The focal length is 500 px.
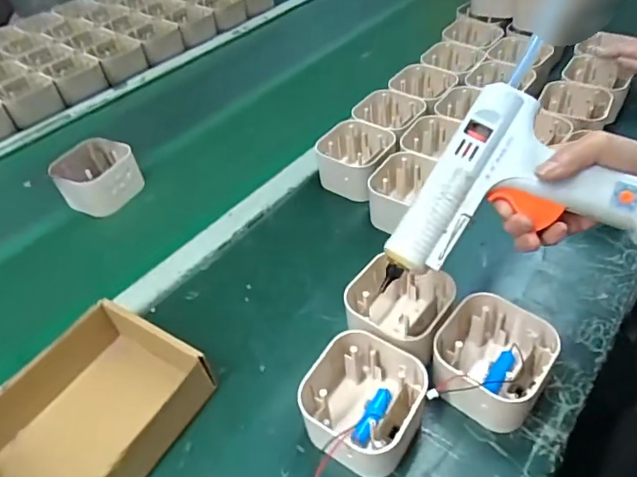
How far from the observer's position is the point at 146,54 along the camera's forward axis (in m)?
0.96

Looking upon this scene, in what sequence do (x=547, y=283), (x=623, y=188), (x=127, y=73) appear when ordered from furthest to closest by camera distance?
(x=127, y=73) → (x=547, y=283) → (x=623, y=188)

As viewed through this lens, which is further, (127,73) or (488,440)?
(127,73)

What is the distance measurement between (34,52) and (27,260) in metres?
0.54

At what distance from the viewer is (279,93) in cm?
90.8

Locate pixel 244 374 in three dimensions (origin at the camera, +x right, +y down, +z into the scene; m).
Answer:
(-0.070, 0.129, 0.488)

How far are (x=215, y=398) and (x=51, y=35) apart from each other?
0.90m

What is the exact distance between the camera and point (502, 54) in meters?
0.75

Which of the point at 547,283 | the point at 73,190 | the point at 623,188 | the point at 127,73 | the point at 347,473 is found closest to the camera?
the point at 623,188

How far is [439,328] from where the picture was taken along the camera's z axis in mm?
435

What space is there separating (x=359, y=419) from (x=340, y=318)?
11.4cm

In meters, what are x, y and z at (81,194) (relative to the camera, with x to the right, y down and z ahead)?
(-0.301, -0.057, 0.651)

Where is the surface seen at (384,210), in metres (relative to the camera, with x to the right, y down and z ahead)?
(0.077, -0.033, 0.569)

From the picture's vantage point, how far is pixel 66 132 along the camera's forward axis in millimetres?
831

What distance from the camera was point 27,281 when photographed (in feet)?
2.02

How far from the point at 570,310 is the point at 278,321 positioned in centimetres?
29.4

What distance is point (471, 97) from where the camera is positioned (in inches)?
27.25

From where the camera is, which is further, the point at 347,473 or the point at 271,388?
the point at 271,388

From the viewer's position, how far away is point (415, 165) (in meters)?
0.60

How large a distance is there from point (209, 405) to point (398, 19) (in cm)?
87.3

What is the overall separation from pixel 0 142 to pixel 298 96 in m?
0.50

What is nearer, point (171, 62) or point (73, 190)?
point (73, 190)

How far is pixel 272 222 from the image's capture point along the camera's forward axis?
0.62 m
